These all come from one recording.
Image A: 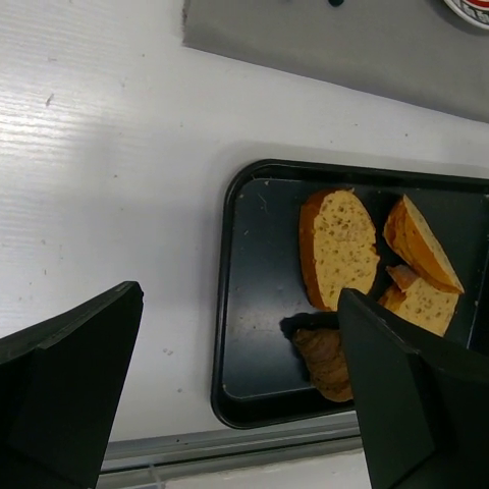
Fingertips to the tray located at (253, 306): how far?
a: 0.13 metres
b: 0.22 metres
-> b
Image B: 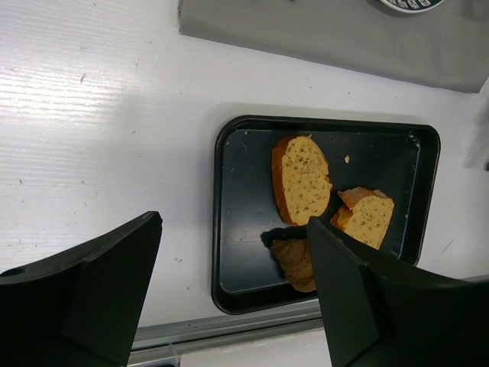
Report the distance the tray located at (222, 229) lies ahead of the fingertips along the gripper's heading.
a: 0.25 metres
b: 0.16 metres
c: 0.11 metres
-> c
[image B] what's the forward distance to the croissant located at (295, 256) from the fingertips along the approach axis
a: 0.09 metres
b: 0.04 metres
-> a
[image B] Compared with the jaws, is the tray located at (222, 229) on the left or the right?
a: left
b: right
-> a
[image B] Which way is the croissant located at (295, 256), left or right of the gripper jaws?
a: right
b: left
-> a
